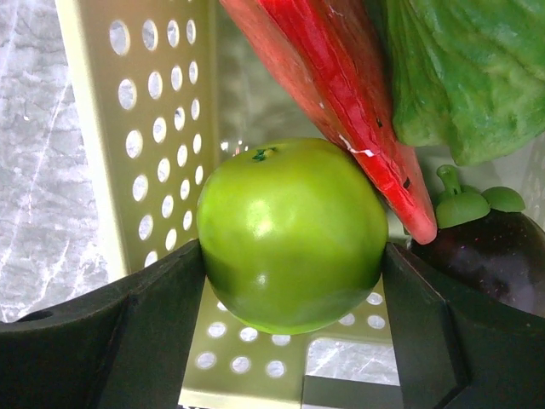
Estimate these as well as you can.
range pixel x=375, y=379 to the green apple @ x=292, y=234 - 0.183 m
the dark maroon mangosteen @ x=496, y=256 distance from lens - 0.130 m
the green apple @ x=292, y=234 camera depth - 0.117 m
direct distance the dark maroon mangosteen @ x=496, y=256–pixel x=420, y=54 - 0.079 m
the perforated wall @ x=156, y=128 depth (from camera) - 0.127 m
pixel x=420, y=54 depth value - 0.106 m
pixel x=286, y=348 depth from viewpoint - 0.160 m
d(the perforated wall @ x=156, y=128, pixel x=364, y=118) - 0.069 m
